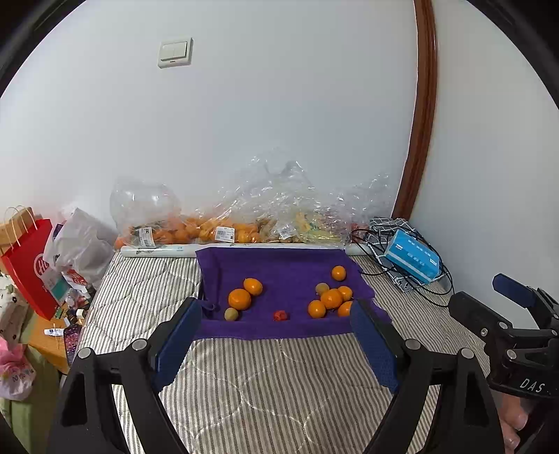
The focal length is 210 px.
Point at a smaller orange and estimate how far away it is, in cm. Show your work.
Location: (239, 298)
Edge pixels: (228, 299), (251, 299)
Span in pixels = 251 - 228 = 23 px
Actual span ~ 4.1 cm
Distance = focal length * actual span / span in pixels = 210 * 4.1 / 23 = 37.4 cm
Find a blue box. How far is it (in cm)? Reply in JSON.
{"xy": [404, 251], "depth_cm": 47.7}
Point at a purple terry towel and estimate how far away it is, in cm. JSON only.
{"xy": [288, 275], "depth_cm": 47.6}
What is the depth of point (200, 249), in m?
0.48
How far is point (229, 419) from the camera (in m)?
0.22
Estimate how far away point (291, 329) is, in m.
0.34
